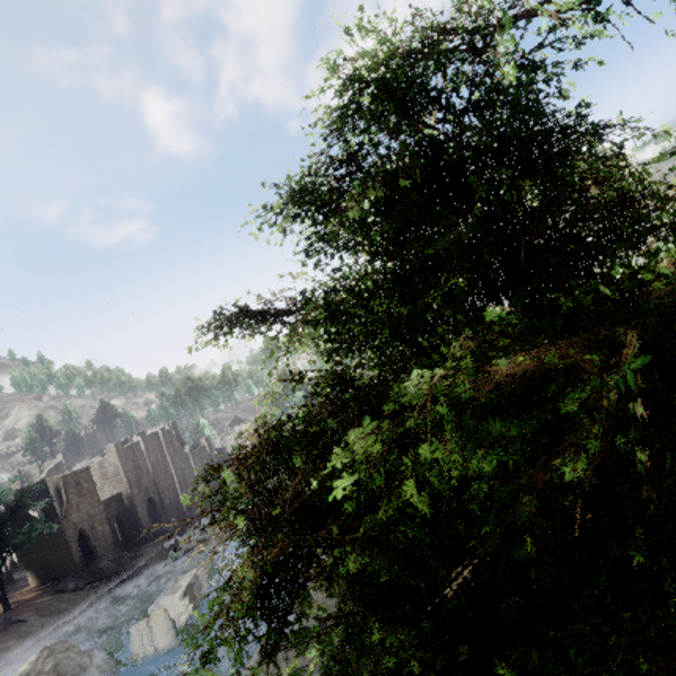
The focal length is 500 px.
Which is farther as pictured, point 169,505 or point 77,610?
point 169,505

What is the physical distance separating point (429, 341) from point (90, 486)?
59.0 metres

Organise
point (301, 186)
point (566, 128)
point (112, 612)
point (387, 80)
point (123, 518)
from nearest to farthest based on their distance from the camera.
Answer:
point (387, 80) → point (566, 128) → point (301, 186) → point (112, 612) → point (123, 518)

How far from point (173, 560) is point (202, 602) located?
17.8 m

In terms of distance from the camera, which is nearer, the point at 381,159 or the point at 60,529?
the point at 381,159

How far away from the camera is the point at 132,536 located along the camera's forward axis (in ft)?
198

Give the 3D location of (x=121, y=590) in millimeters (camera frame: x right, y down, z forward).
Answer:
(-20103, 23635, 46220)

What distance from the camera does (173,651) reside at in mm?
30810

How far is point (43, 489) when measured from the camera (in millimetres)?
56442

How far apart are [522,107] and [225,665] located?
30.1 metres

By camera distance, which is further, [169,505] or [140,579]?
[169,505]

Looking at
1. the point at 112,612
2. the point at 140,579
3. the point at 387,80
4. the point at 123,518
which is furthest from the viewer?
the point at 123,518

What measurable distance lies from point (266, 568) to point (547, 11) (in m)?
4.52

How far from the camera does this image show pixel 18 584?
55.1 m

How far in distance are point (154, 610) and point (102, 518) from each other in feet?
74.3

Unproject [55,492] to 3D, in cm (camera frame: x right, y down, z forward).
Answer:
(-3175, 1764, 5702)

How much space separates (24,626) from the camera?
4083cm

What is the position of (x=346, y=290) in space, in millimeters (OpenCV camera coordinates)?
(126, -616, 6749)

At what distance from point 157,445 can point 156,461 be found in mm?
2319

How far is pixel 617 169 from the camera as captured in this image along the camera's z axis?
31.4 feet

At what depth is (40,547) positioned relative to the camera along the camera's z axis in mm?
50940

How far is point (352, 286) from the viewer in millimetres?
6788

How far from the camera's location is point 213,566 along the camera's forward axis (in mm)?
46817
